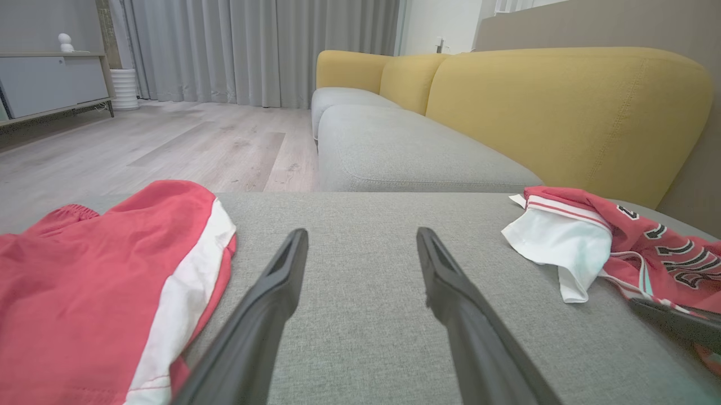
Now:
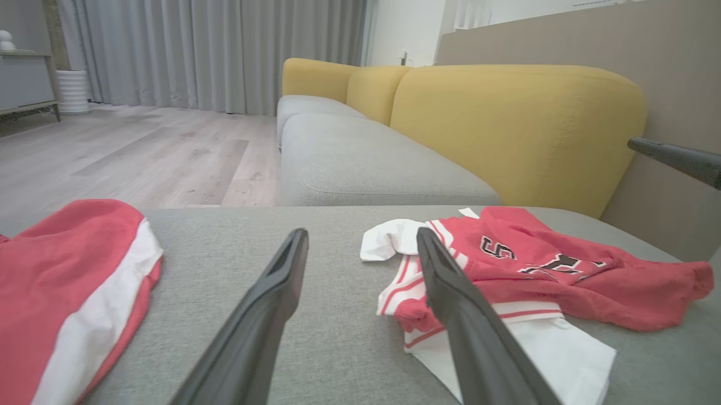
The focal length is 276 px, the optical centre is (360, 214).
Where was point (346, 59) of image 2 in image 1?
[379, 50]
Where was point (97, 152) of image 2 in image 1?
[148, 145]
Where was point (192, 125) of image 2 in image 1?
[231, 119]
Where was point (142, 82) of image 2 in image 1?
[185, 79]
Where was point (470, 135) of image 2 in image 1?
[513, 123]
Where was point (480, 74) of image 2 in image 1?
[526, 58]
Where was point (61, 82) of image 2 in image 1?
[114, 80]
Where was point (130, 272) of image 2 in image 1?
[212, 243]
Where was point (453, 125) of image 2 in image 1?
[495, 113]
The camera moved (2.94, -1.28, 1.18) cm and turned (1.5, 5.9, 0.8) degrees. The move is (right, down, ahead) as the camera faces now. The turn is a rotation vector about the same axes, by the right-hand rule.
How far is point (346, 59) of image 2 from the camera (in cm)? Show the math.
Match in image 1: (379, 50)
Lens distortion: small
With the camera's turn undone = (379, 50) rotated by (-1.5, -5.9, -0.8) degrees = (348, 60)
Parallax in x = 348 − 346 = 2 px, too small to triangulate
Depth ≈ 330.9 cm
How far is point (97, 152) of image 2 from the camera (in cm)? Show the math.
Match in image 1: (148, 145)
Lens distortion: too large to triangulate
Depth ≈ 151.5 cm
